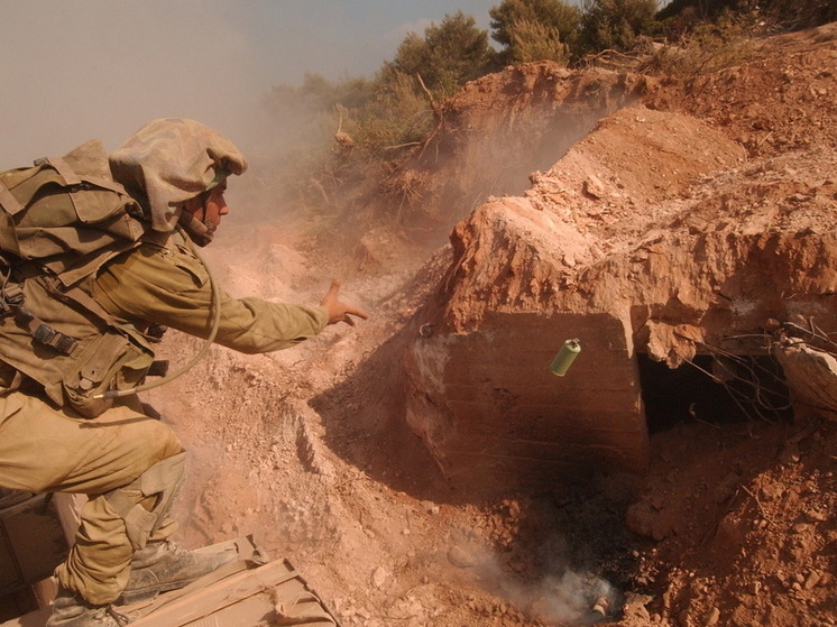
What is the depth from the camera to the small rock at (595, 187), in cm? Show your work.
Edges: (594, 175), (594, 199)
Real size across the view ≈ 17.4 cm
Size in the image = 199 - 175 = 24 px
Focal length ≈ 630 px
Distance = focal length * real size / size in the image = 630 * 17.4 / 24 = 456.8 cm
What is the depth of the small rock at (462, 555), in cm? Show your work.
Edges: (448, 550), (473, 566)
Real size across the view ≈ 17.0 cm
Size in the image = sqrt((473 - 448)^2 + (566 - 550)^2) = 30 px
Distance = focal length * real size / size in the image = 630 * 17.0 / 30 = 357.0 cm
